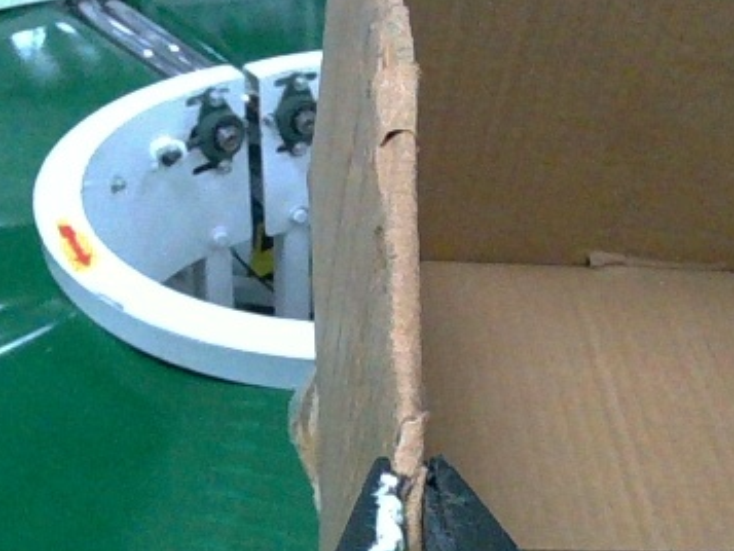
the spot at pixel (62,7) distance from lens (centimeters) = 126
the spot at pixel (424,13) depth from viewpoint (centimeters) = 30
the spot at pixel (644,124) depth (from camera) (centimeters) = 34
